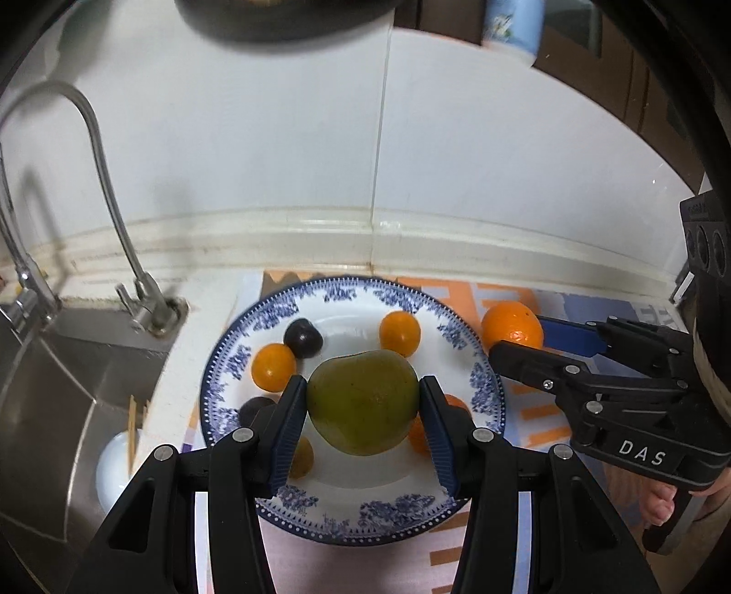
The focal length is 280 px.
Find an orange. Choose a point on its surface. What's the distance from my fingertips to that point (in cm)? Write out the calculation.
Where the fingertips would meet: pixel (361, 383), depth ~ 13.1 cm
Orange: pixel (399, 331), depth ~ 20.1 cm
Forward = object depth - fingertip depth = 20.1 - 13.1 = 7.0 cm
Right of the fingertips ~ 2.7 cm
Down from the fingertips ~ -2.0 cm
Straight-line distance = sqrt(forward**2 + right**2 + down**2) = sqrt(7.0**2 + 2.7**2 + (-2.0)**2) = 7.8 cm
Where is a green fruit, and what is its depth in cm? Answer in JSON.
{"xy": [361, 399], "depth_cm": 10.1}
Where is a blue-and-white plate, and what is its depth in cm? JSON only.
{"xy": [389, 495], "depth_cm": 13.7}
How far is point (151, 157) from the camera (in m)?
0.20
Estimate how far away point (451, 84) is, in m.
0.17
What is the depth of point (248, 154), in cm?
21.8
